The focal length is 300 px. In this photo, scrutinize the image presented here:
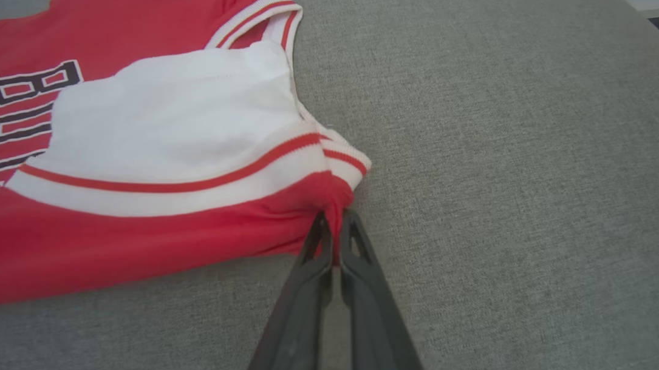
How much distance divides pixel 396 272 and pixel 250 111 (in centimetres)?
9.9

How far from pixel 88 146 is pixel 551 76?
0.810 feet

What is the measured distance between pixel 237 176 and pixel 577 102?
0.582 feet

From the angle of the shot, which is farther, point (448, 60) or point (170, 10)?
point (170, 10)

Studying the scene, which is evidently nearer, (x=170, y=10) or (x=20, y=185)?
(x=20, y=185)

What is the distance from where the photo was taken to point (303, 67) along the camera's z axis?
0.584 feet

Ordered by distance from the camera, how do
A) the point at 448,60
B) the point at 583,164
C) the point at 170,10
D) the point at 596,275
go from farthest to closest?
the point at 170,10 → the point at 448,60 → the point at 583,164 → the point at 596,275

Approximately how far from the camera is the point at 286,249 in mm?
125

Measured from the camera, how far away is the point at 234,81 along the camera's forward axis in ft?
0.534

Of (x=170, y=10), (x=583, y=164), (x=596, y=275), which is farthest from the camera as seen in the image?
(x=170, y=10)

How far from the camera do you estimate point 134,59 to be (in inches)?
7.58

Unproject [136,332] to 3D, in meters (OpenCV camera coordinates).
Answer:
(-0.079, 0.060, 0.119)

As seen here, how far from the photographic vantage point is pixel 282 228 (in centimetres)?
11.9

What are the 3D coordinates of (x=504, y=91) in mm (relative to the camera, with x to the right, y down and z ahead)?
(95, -51, 159)

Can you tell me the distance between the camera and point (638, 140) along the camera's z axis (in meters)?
0.137

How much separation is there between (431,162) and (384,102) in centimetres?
4.3

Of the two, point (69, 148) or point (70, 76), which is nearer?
point (69, 148)

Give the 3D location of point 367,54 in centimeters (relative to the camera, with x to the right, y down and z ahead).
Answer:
(2.2, -7.7, 18.0)

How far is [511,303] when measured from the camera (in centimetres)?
11.1

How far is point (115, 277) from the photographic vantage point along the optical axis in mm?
125

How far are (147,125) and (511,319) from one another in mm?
187

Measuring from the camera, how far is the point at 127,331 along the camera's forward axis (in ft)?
0.393

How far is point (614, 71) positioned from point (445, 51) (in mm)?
99
